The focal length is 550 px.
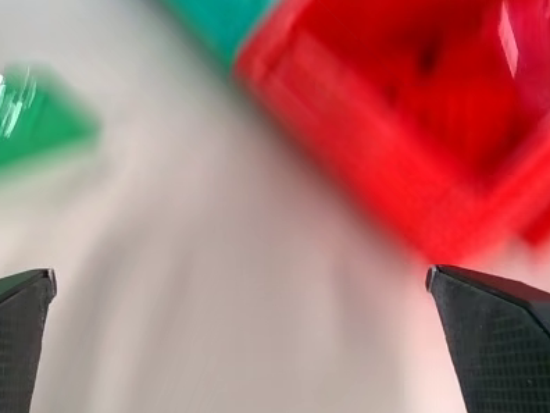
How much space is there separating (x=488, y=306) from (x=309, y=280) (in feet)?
0.340

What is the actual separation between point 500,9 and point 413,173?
4.47 inches

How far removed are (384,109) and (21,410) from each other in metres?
0.149

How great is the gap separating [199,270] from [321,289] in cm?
4.1

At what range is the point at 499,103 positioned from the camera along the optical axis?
0.221m

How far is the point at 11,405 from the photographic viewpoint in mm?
75

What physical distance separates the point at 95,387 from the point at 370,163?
0.113 meters

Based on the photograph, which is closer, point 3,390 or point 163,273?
point 3,390

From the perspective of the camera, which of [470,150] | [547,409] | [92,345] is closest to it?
[547,409]

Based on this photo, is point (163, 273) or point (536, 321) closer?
point (536, 321)

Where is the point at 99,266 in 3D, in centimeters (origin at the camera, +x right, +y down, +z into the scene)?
(-5.8, 1.9, 17.5)

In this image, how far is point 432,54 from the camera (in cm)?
24.4

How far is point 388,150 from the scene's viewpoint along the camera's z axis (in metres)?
0.186

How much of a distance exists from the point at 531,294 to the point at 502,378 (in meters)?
0.013

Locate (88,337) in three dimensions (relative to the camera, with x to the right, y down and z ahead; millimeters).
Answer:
(-55, 39, 156)

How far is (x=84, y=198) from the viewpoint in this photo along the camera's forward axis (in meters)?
0.194

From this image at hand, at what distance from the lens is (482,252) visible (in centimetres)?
16.9

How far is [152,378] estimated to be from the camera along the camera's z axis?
0.151 meters

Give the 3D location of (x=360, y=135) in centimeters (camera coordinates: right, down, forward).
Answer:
(2.9, -2.4, 19.4)

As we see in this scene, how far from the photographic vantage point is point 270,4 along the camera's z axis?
0.219 m

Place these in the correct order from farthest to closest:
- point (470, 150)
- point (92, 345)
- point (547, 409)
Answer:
point (470, 150) → point (92, 345) → point (547, 409)

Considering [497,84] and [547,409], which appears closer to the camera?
[547,409]

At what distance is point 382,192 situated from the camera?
0.616ft
